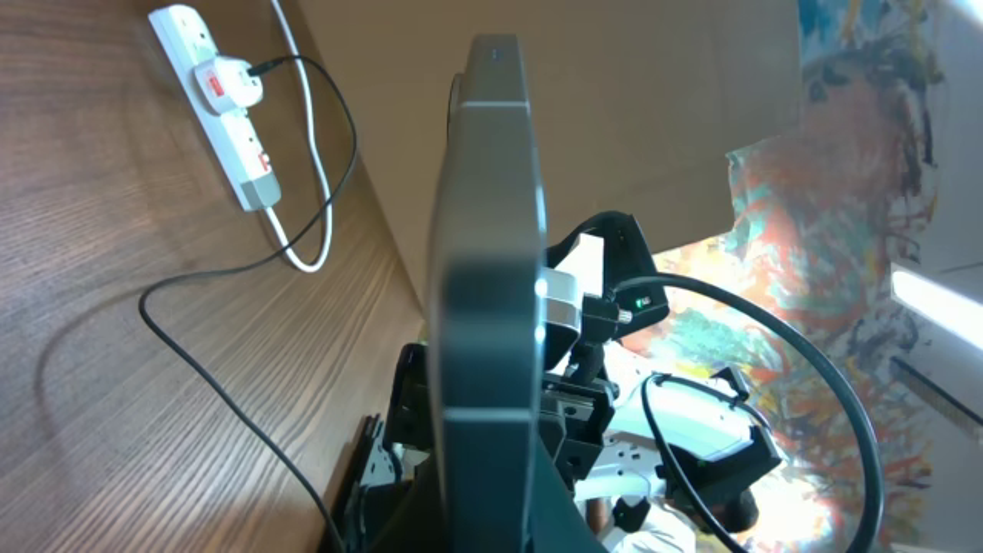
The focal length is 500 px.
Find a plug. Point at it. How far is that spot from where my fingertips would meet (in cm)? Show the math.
Where the fingertips would meet: pixel (487, 454), depth ~ 9.5 cm
Plug: pixel (231, 86), depth ~ 47.2 cm
Forward = object depth - fingertip depth = 47.2 - 9.5 = 37.7 cm
Right of the fingertips ~ -24.9 cm
Down from the fingertips ~ -21.7 cm
Total distance = sqrt(forward**2 + right**2 + down**2) = sqrt(37.7**2 + (-24.9)**2 + (-21.7)**2) = 50.1 cm
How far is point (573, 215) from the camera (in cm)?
96.5
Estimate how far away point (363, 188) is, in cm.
89.5
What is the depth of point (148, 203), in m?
0.41
